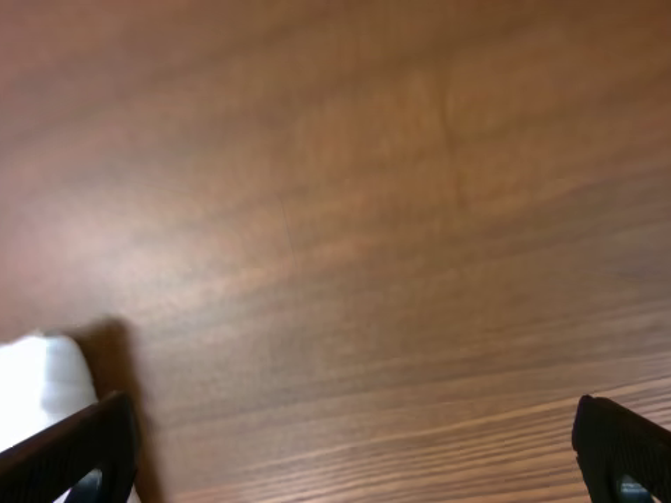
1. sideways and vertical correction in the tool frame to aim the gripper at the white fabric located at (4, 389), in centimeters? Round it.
23 cm left, 13 cm down.
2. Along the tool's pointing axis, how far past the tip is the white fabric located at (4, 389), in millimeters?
148 mm.
